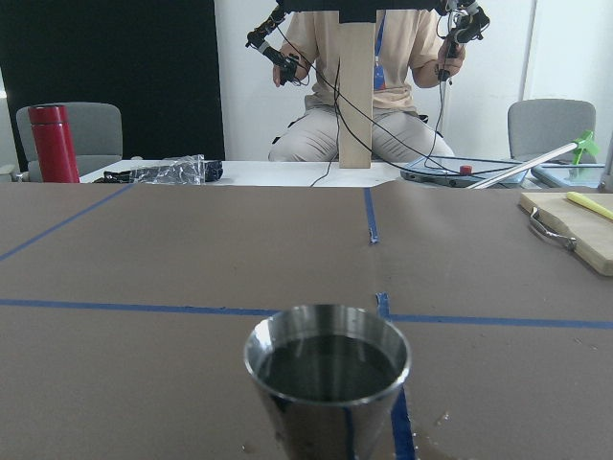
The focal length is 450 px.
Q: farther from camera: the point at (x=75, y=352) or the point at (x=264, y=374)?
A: point at (x=75, y=352)
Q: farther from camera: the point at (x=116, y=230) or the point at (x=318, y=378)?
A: point at (x=116, y=230)
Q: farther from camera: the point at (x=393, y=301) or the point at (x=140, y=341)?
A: point at (x=393, y=301)
